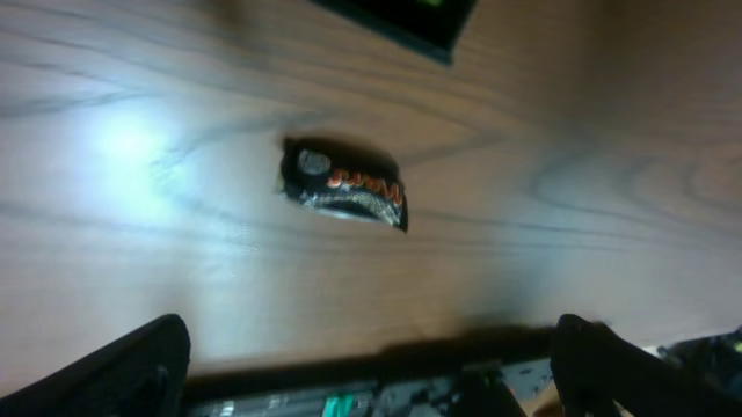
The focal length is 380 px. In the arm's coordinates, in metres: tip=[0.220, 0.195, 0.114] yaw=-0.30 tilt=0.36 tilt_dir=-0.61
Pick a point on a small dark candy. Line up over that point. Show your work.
Small dark candy: pixel (341, 177)
Spot straight below the gripper: (293, 171)
Offset right in the image ≈ 0.023 m
Offset up in the image ≈ -0.007 m
Image right, in the arm's axes = (cos(yaw), sin(yaw)) = (cos(-0.30), sin(-0.30)) = (0.955, -0.296)
Image up, in the arm's axes = (-sin(yaw), cos(yaw)) = (0.296, 0.955)
Move = offset right * image right + offset up * image up = 0.023 * (0.955, -0.296) + (-0.007) * (0.296, 0.955) = (0.020, -0.013) m
New position = tip + move = (0.220, 0.195) + (0.020, -0.013) = (0.240, 0.182) m
Distance to move = sqrt(0.020^2 + (-0.013)^2) = 0.024 m
Already lined up (within 0.02 m)? 0.024 >= 0.02, so no
